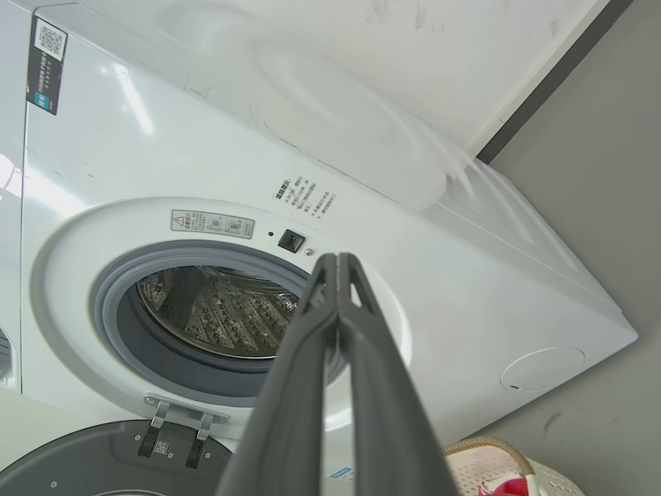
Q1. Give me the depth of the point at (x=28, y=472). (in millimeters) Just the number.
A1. 450

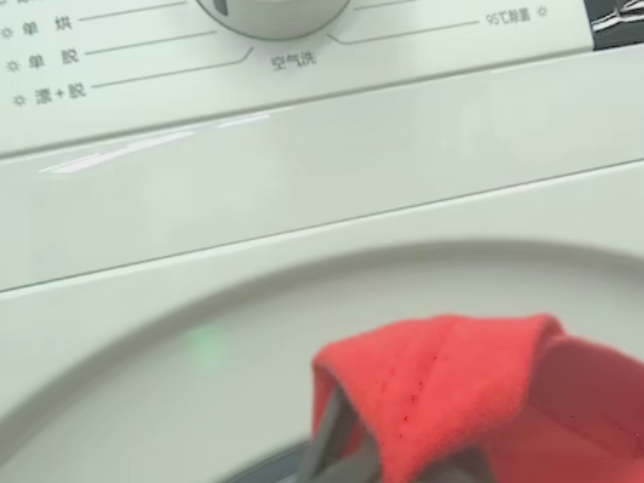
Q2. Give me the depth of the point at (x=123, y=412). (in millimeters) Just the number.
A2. 241

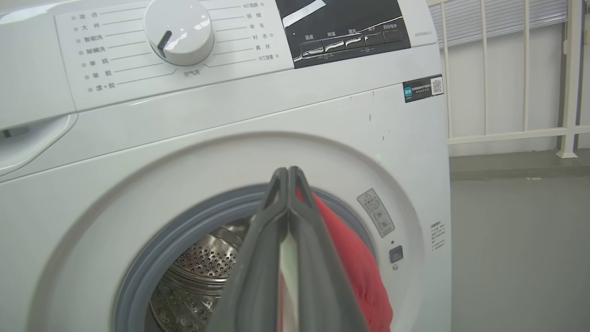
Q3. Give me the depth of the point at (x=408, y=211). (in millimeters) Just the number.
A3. 323

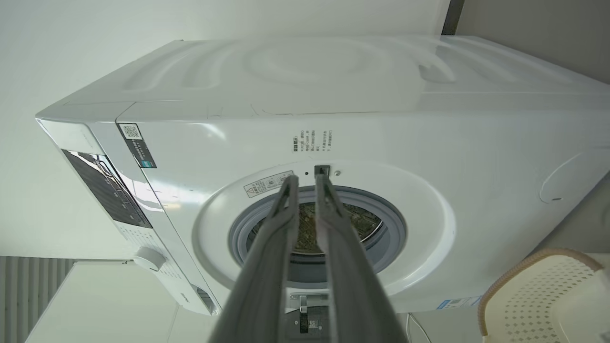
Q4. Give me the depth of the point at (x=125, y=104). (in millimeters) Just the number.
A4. 296

